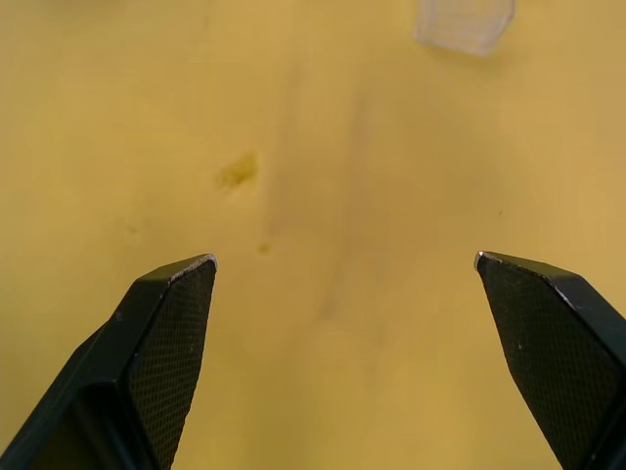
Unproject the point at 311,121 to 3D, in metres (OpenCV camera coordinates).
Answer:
(0.001, -0.047, 0.161)

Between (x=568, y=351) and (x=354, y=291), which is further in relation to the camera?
(x=354, y=291)

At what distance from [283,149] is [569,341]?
0.120 m

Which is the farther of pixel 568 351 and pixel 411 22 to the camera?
pixel 411 22

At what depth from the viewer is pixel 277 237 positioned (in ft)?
0.483

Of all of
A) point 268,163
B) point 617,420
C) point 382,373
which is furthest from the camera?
point 268,163

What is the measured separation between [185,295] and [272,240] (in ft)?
0.225

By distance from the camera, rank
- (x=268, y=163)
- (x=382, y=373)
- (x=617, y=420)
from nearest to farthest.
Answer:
(x=617, y=420), (x=382, y=373), (x=268, y=163)

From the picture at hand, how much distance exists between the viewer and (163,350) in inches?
2.70

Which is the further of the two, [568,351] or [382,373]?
[382,373]

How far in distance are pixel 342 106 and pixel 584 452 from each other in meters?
0.139

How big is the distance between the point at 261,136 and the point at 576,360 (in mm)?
130

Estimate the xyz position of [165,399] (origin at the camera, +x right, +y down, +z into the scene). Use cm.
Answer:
(-2.6, 3.0, 6.9)

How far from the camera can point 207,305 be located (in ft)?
0.326

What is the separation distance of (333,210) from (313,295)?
0.113ft

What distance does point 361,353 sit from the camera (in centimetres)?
13.1

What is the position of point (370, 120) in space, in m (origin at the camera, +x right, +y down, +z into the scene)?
(0.026, -0.048, 0.162)

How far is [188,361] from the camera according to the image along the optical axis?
0.082 m

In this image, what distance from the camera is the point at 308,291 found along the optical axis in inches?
5.54

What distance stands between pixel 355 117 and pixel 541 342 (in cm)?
11.6

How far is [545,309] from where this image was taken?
0.241 feet

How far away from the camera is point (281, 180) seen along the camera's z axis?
0.504 ft

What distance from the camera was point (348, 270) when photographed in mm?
144
